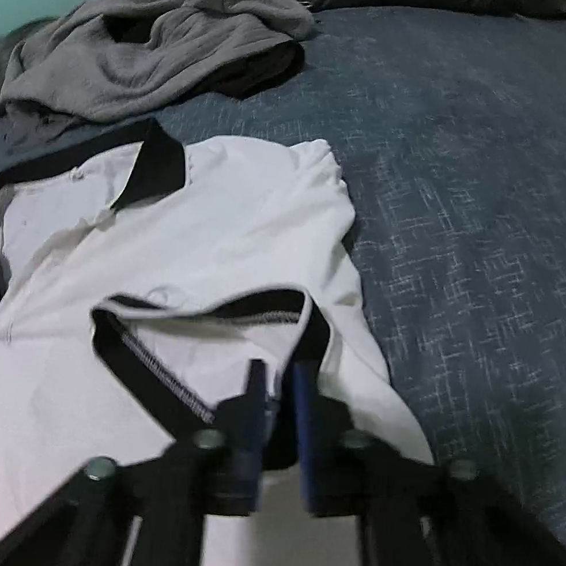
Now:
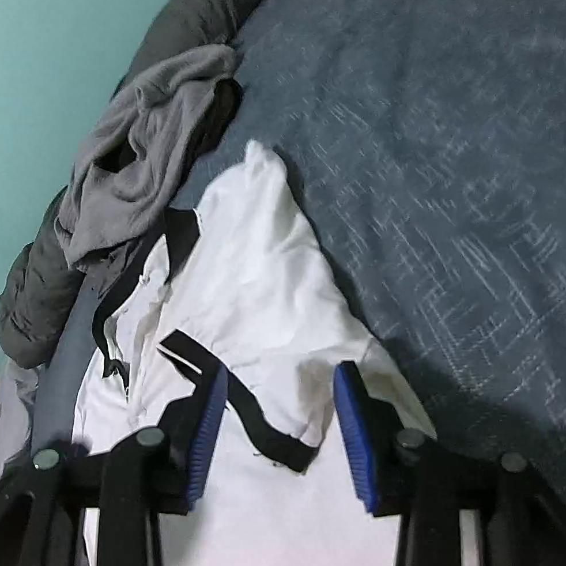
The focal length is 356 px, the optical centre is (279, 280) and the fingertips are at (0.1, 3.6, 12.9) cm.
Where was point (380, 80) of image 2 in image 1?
[481, 198]
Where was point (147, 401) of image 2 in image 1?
[18, 334]
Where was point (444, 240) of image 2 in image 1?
[479, 398]
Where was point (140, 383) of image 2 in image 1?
[19, 304]
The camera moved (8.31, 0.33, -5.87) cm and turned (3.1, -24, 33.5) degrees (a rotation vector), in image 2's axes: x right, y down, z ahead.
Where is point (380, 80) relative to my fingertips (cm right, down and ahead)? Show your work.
In image 1: (481, 198)
Lens distortion: significant, but it mostly cancels in the depth
Corrected for the turn = (481, 198) rotated by (-3.1, 24, -33.5) degrees = (616, 7)
Shift in x = 616 - 380 = 236 px
Pixels from centre = 616 - 279 = 337 px
Depth = (focal length * move right - pixels from centre * move ahead) / shift = (356 * 8.31 - 337 * (-5.87)) / 236 = (2958.36 - (-1978.19)) / 236 = 4936.55 / 236 = 20.9 cm
Right of the camera ~ 7.0 cm
Down from the camera ~ -13.8 cm
From the fingertips = (right, down, depth) - fingertips = (7.0, -13.8, 20.9) - (0.1, 3.6, 12.9) = (6.9, -17.4, 8.0) cm
Between the fingers? no
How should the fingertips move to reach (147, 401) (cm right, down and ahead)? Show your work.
In image 1: (18, 334)
Lens distortion: too large to triangulate
Depth ~ 29.3 cm
Right of the camera ~ -11.9 cm
Down from the camera ~ 10.9 cm
From the fingertips = (right, down, depth) - fingertips = (-11.9, 10.9, 29.3) - (0.1, 3.6, 12.9) = (-12.0, 7.3, 16.4) cm
Between the fingers? no
